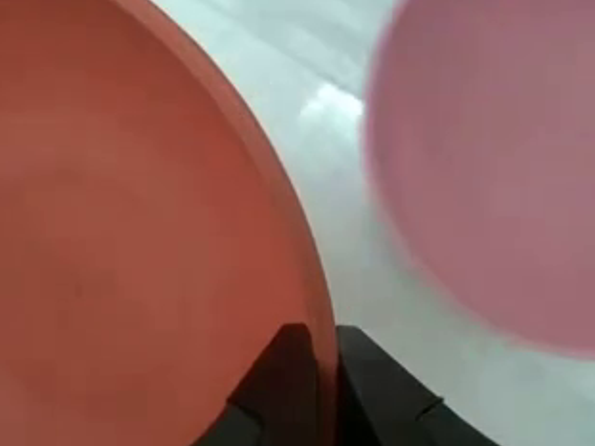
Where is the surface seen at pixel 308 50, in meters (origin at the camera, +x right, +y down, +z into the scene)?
(0.004, -0.070, 0.259)

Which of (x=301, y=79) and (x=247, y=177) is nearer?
(x=247, y=177)

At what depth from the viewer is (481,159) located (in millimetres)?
250

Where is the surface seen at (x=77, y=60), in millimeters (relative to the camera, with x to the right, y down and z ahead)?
(-43, -31, 119)

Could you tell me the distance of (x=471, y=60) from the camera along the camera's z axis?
0.250m

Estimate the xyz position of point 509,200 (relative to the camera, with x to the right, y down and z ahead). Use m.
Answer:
(0.081, -0.008, 0.246)

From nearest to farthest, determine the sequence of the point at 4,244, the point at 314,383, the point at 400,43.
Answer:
the point at 314,383 → the point at 4,244 → the point at 400,43

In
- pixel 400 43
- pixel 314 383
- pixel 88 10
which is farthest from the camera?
pixel 400 43

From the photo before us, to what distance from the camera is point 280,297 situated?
0.385ft

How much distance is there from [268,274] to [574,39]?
0.628ft

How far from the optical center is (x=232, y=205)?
12.2cm

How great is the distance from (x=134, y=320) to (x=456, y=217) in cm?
14.0

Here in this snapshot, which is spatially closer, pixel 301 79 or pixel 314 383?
pixel 314 383

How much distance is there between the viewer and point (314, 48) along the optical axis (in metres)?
0.259

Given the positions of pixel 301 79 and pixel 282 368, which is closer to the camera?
pixel 282 368

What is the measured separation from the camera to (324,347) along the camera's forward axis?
0.297 ft

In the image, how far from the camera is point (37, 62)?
0.399 feet

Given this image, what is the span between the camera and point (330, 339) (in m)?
0.089

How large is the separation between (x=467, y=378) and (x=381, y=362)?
0.566 feet

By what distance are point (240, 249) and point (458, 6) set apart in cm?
15.4

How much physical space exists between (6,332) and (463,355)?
17.2 cm

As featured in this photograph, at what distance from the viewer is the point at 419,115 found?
0.775 ft

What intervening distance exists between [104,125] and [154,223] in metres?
0.023
